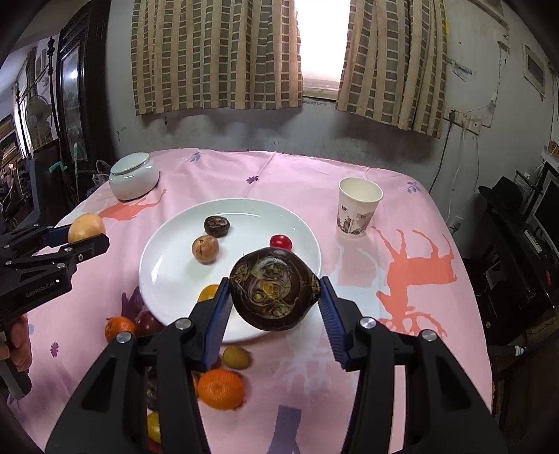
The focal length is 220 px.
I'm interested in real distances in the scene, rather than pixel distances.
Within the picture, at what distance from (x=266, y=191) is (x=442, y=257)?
36.1 centimetres

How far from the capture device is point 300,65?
706 millimetres

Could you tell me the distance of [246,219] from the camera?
0.362m

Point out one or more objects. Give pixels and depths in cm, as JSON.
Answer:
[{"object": "dark brown chestnut-like fruit", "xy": [274, 288], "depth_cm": 10.0}, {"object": "plate", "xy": [164, 265], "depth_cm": 28.6}]

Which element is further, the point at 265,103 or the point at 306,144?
the point at 306,144

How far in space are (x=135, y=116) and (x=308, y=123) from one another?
106.2cm

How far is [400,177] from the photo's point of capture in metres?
0.490

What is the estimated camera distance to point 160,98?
810 mm

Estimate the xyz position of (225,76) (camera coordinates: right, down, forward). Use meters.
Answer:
(-0.224, -0.657, 0.745)

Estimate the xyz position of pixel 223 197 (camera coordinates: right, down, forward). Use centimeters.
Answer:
(-10.9, -6.2, 42.6)

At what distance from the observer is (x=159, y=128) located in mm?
1030

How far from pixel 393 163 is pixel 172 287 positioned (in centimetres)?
103.5

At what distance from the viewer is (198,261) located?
0.301m

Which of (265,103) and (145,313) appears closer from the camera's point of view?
(145,313)

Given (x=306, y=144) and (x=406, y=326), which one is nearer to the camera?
(x=406, y=326)

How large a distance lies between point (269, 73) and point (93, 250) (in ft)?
2.803

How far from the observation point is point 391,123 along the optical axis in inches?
26.02

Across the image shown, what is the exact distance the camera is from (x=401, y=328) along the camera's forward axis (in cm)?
21.2
